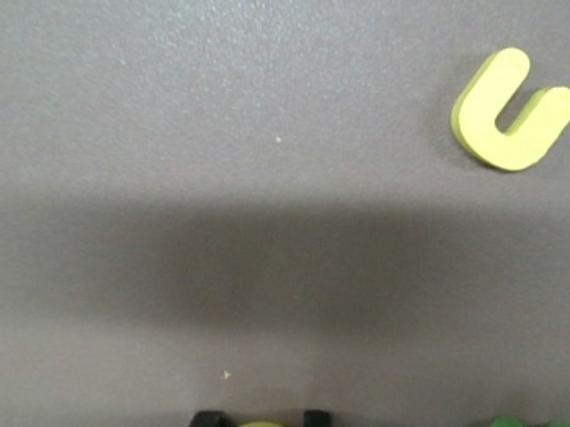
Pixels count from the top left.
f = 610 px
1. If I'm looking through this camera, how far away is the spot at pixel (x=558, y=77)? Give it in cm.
14.3 cm
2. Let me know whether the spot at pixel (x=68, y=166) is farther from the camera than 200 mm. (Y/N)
N
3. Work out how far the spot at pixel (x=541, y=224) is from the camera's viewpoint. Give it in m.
0.147 m
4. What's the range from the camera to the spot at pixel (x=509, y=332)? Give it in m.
0.151 m
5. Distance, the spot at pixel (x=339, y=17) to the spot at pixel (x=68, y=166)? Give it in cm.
7.2 cm
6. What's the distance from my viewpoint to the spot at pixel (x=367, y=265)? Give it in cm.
14.8 cm
